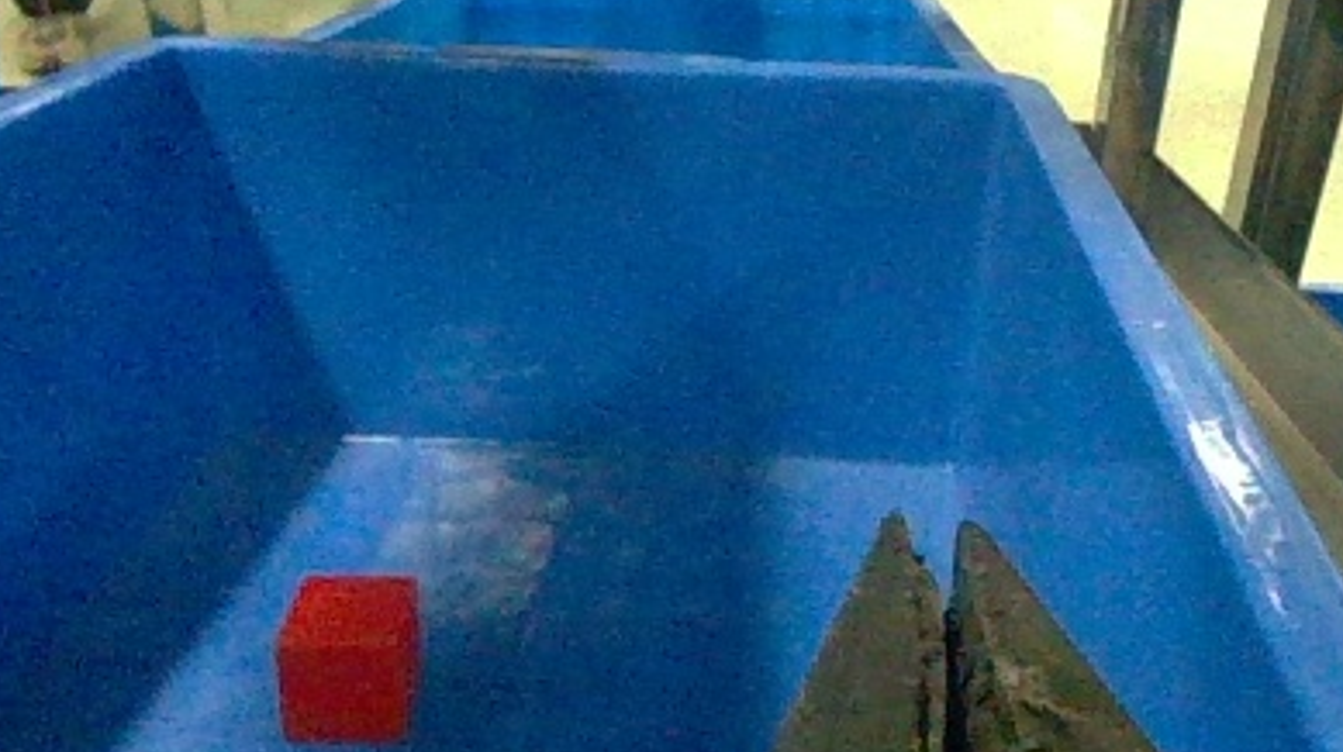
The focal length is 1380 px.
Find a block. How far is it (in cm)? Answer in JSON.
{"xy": [350, 639], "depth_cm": 40.1}
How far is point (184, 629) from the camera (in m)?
0.46
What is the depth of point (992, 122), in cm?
53.8
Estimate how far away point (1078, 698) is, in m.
0.08
